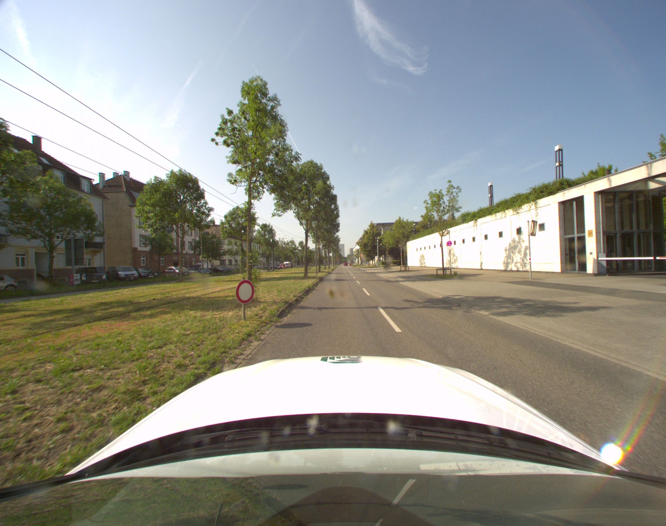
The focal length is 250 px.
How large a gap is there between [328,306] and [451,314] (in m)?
3.92

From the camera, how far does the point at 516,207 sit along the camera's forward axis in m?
21.2

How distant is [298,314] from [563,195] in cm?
1990

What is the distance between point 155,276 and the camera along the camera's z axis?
101 feet

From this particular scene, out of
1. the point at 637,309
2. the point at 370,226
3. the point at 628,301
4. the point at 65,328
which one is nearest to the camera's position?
the point at 65,328

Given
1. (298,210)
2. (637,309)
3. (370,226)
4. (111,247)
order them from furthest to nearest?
(370,226), (111,247), (298,210), (637,309)

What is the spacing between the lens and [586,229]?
15316mm

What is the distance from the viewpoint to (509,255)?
73.7 feet

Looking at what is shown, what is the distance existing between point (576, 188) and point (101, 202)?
54003mm

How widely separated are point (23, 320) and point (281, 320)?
715 centimetres

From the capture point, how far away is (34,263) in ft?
92.7

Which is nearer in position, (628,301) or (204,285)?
(628,301)

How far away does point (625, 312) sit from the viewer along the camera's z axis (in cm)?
630

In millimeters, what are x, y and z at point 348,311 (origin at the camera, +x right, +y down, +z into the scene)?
(343, 1519, 7674)

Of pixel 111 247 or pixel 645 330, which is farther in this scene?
pixel 111 247

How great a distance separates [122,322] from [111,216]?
49.7m

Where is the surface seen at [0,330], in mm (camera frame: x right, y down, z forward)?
(-7684, 1555, 5679)

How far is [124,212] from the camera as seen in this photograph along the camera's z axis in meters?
42.0

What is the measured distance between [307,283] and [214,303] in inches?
298

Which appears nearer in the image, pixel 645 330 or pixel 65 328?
pixel 645 330

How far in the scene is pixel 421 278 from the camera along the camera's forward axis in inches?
783

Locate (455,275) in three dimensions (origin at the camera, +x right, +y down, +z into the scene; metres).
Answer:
(9.37, 1.13, 19.76)

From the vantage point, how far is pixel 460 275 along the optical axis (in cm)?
2101
